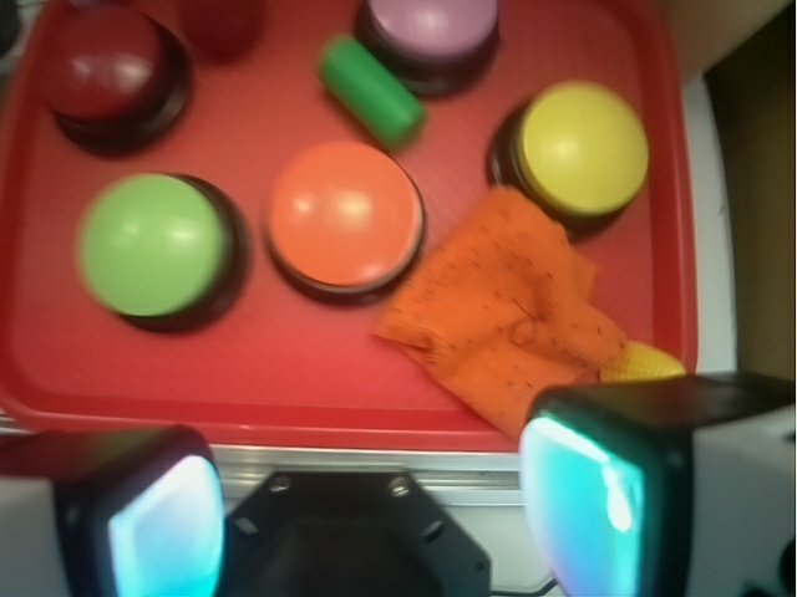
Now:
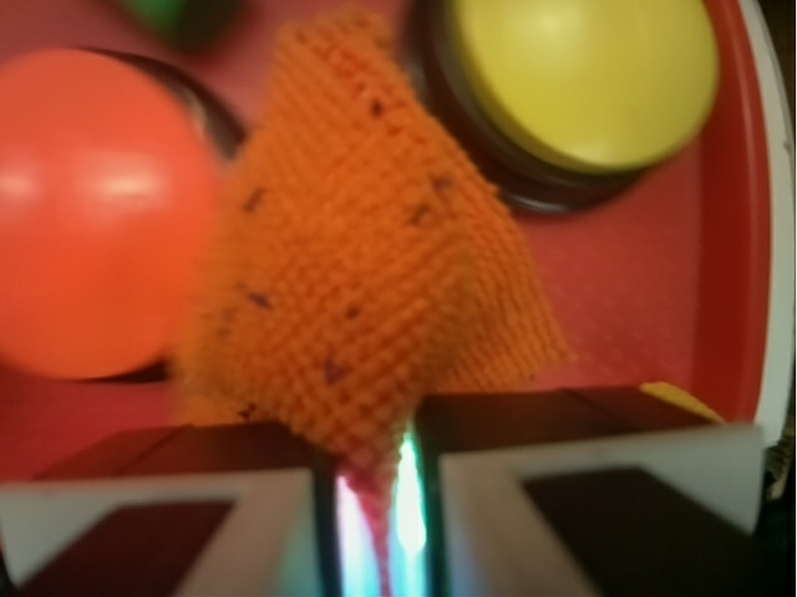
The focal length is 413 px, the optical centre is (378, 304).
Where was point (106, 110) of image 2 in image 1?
[349, 173]
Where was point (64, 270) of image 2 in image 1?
[324, 241]
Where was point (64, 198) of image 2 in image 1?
[327, 210]
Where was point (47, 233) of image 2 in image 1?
[318, 224]
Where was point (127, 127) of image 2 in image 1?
[358, 181]
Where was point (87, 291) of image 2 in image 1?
[334, 251]
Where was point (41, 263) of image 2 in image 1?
[313, 238]
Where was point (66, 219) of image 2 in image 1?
[328, 219]
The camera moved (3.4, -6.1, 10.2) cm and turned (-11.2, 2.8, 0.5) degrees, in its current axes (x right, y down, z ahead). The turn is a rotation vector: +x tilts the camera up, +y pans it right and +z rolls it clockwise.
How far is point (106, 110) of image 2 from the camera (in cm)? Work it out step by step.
Same point in image 1: (349, 173)
Lens distortion: too large to triangulate
Depth by eye ≈ 8.3 cm
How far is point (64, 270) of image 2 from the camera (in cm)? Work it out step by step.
Same point in image 1: (324, 241)
Lens distortion: too large to triangulate
Depth by eye ≈ 8.7 cm
